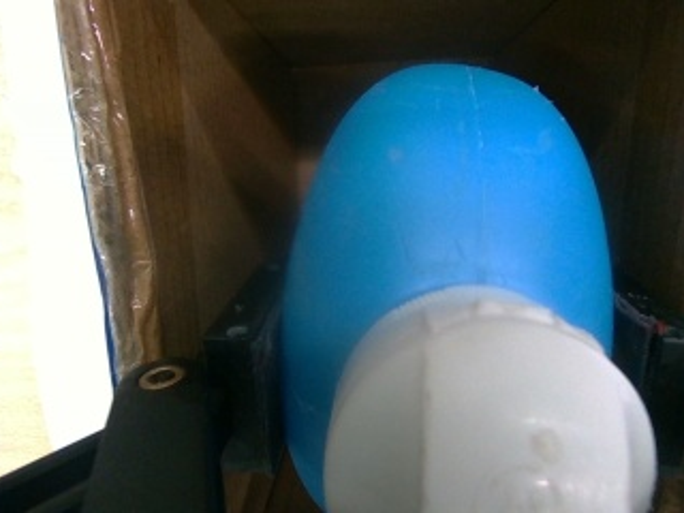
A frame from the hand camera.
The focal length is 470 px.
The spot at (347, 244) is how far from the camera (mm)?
Close to 74 mm.

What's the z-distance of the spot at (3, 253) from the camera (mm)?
Somewhere near 264 mm.

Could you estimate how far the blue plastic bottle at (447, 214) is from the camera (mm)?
It's roughly 70 mm from the lens.

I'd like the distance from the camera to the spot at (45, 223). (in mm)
253 mm, roughly.

